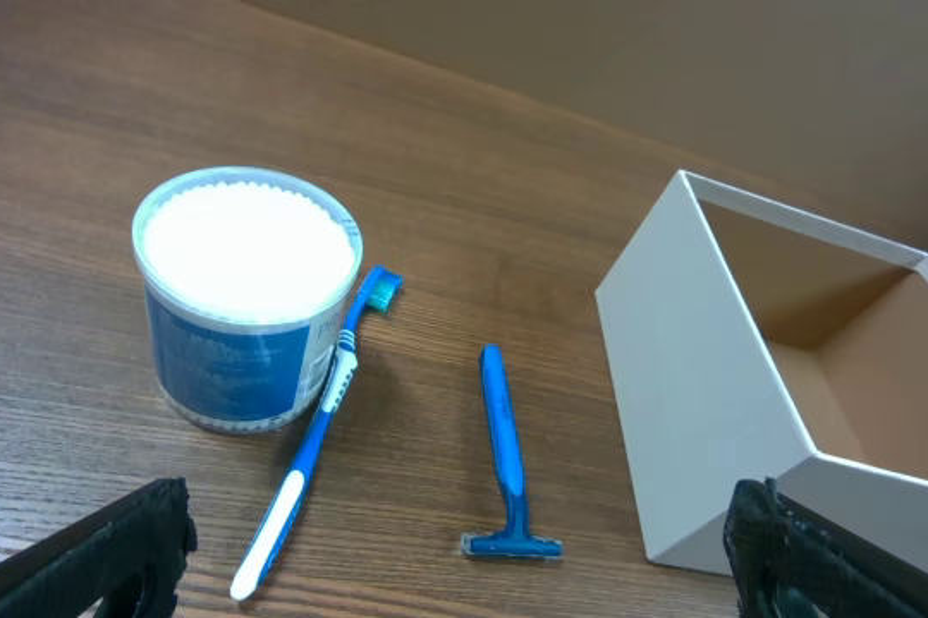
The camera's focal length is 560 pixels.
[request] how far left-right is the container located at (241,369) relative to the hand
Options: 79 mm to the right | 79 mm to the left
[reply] 79 mm to the left
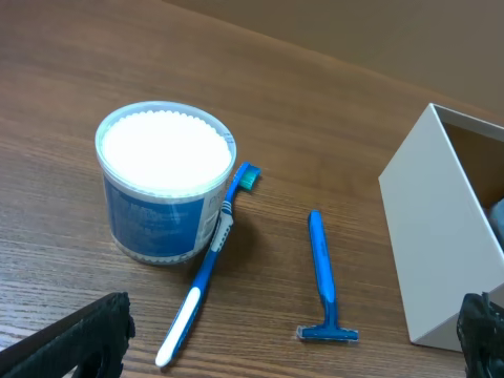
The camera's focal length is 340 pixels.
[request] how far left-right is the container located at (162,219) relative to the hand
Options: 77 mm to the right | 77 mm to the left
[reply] 77 mm to the left
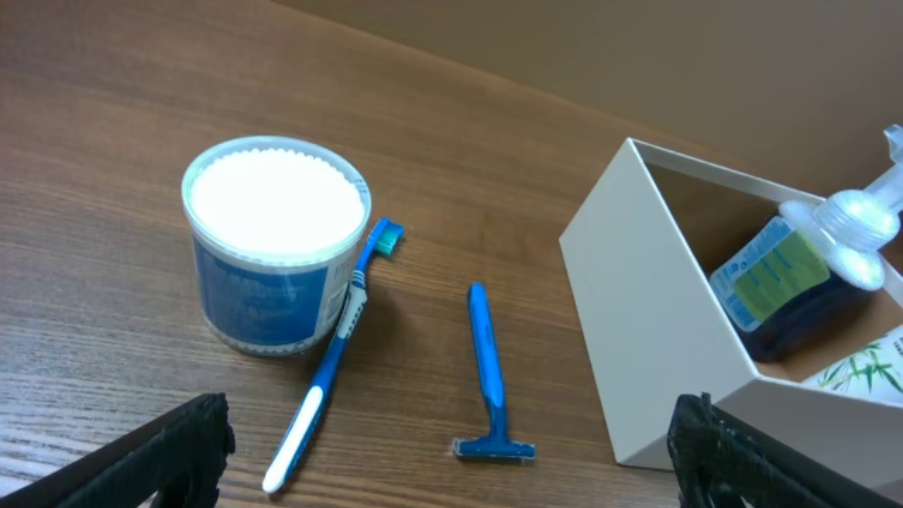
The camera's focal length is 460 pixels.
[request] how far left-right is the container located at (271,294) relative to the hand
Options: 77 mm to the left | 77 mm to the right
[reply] 77 mm to the left
